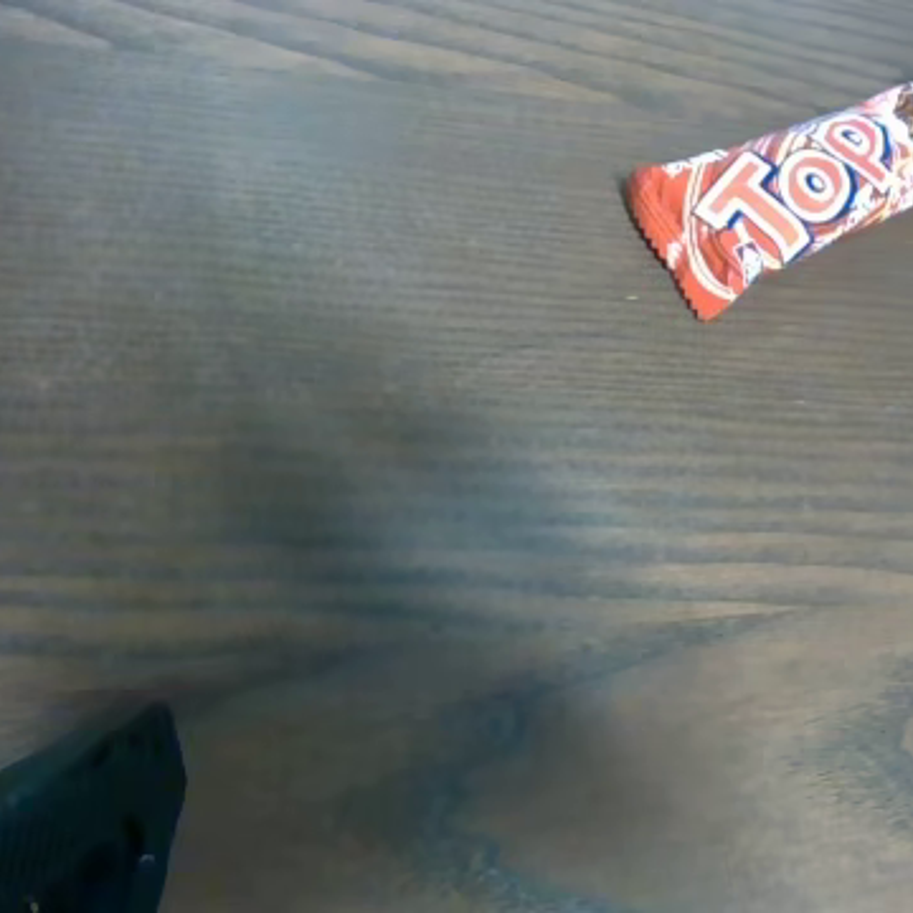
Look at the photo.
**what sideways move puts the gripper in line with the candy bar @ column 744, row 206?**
55 millimeters right.

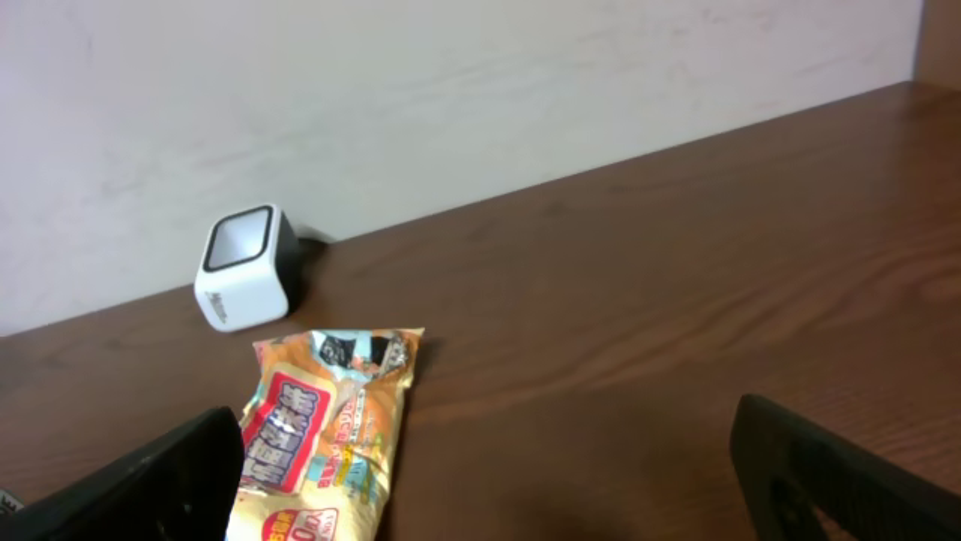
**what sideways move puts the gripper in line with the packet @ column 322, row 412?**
99 millimeters left.

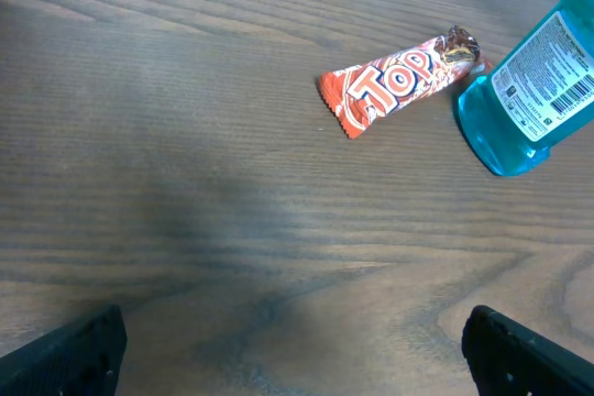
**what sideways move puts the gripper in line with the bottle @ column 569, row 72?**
163 millimeters right.

